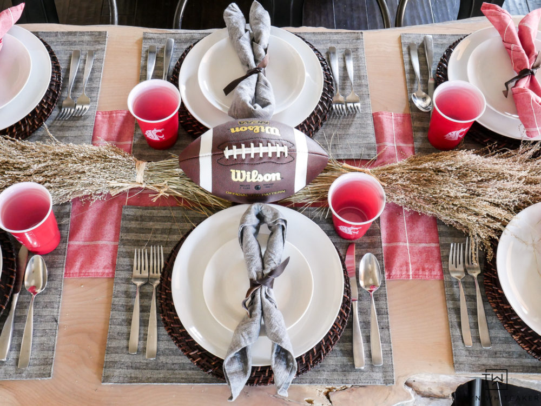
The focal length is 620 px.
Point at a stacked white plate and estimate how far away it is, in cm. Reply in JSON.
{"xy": [227, 67], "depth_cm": 123.3}
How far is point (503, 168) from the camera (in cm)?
109.6
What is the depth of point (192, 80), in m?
1.226
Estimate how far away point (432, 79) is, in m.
1.279
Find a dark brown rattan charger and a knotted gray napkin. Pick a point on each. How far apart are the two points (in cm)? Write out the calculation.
Dark brown rattan charger: at (217, 362), depth ≈ 103.5 cm
Knotted gray napkin: at (261, 304), depth ≈ 101.5 cm
Difference across the image ≈ 12.4 cm
Depth difference = 103.5 - 101.5 = 2.0 cm
Distance = √(difference across the image² + depth difference²) = √(12.4² + 2.0²) = 12.6 cm
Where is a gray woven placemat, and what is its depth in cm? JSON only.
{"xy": [166, 348], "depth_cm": 107.4}
